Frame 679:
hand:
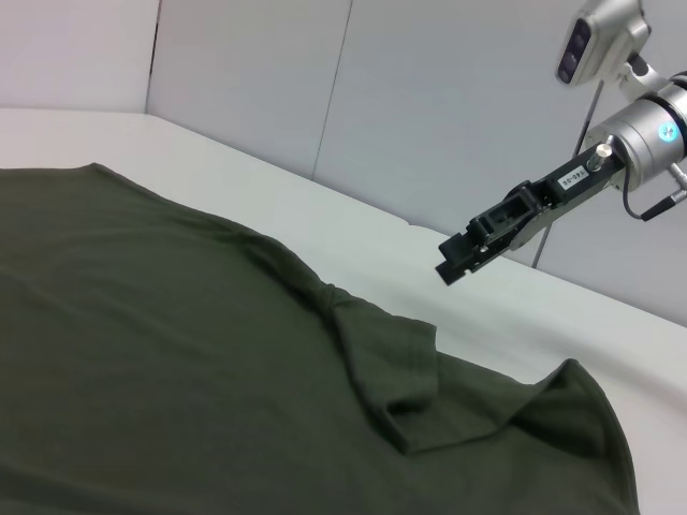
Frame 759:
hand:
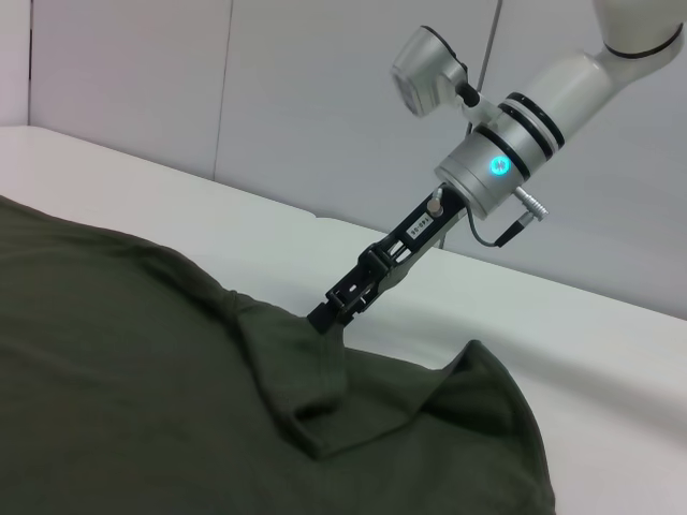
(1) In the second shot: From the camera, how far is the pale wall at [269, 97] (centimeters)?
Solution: 94.5
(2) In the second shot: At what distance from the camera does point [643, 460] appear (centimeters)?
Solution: 47.0
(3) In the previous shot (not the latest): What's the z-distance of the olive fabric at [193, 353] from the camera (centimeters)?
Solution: 46.7
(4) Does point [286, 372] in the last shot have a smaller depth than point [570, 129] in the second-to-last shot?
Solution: Yep
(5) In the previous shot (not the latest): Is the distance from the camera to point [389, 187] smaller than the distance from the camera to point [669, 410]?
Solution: Nope
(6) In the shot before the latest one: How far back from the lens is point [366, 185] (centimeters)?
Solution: 99.9
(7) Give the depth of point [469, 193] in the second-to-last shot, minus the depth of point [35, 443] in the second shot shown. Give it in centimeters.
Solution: 53.3
